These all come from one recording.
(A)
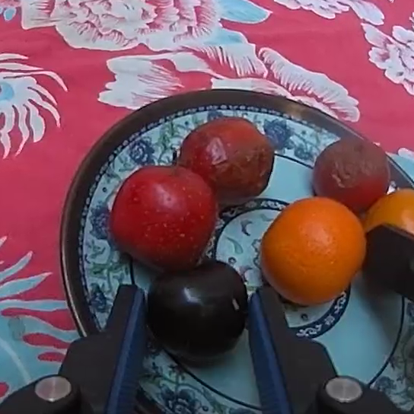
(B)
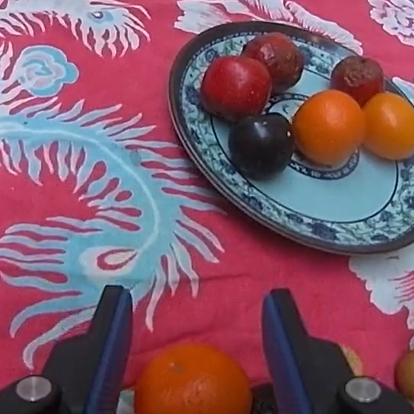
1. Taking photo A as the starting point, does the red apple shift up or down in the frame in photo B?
Up.
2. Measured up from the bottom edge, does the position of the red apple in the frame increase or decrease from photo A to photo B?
Increase.
